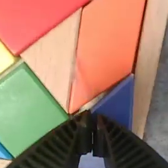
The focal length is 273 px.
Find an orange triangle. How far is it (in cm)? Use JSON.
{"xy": [111, 34], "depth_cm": 12.4}
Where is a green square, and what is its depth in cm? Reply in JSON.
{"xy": [18, 109], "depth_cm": 13.3}
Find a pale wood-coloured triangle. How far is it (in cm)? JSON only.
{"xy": [54, 61], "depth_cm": 12.8}
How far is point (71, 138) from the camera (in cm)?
10.9
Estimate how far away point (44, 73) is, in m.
0.129
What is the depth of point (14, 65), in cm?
12.8
